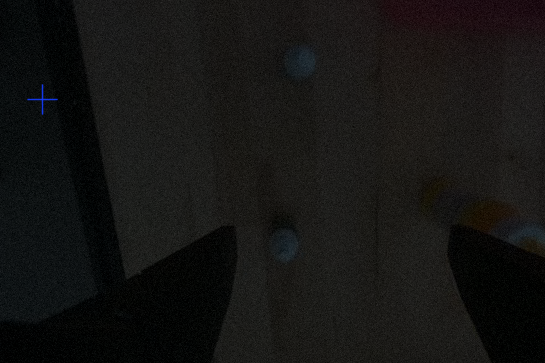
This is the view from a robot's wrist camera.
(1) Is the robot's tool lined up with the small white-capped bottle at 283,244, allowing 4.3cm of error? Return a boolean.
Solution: False
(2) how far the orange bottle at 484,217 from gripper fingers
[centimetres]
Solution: About 12.0cm
